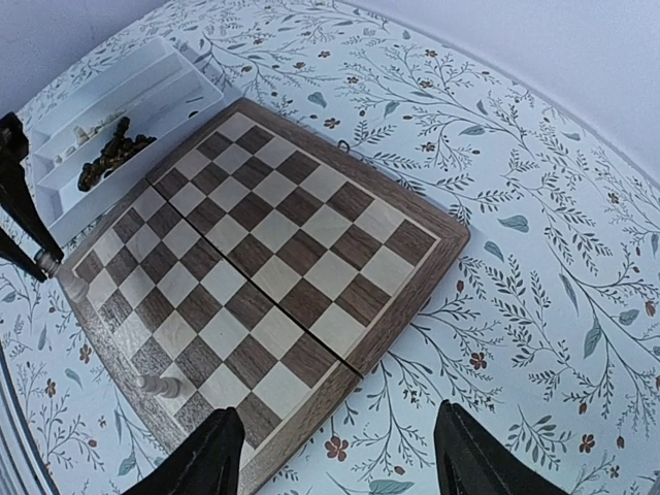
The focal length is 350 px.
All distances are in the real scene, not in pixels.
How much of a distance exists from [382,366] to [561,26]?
1.410ft

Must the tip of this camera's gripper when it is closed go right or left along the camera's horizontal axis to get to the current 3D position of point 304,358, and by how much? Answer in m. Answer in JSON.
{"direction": "left", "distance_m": 0.020}

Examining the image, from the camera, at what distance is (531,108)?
363mm

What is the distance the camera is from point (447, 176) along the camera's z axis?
32.5cm

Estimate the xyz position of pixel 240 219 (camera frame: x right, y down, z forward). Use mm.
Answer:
(-77, -22, 292)

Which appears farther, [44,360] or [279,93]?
[279,93]

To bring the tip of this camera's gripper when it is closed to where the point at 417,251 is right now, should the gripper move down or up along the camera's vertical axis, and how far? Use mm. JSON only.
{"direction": "up", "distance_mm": 48}

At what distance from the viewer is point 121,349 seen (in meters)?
0.248

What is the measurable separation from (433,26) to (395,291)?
43.0 cm

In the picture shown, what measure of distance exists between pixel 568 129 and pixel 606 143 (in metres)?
0.058

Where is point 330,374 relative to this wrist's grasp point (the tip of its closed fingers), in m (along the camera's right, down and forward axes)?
(-0.002, 0.036, 0.136)

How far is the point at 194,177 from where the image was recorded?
12.51 inches

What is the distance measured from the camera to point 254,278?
0.872ft

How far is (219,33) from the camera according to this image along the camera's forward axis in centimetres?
49.5

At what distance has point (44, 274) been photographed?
0.190 m

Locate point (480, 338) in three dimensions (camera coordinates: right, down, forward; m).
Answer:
(0.117, 0.074, 0.255)

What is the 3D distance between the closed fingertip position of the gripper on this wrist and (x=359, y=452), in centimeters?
16.6

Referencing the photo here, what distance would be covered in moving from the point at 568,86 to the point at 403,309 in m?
0.374

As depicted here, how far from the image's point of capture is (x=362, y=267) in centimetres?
26.3

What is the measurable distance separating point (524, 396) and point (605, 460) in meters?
0.106

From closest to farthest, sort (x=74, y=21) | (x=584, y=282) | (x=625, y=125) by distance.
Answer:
(x=584, y=282)
(x=625, y=125)
(x=74, y=21)

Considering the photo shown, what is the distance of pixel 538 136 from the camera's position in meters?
0.343

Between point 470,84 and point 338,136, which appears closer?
point 338,136

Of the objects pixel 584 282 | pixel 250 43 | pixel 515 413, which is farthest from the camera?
pixel 250 43

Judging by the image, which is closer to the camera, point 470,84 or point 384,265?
point 384,265

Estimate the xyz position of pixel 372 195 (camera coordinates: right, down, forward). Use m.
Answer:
(0.034, -0.042, 0.292)

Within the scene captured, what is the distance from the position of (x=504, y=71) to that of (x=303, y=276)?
396 mm
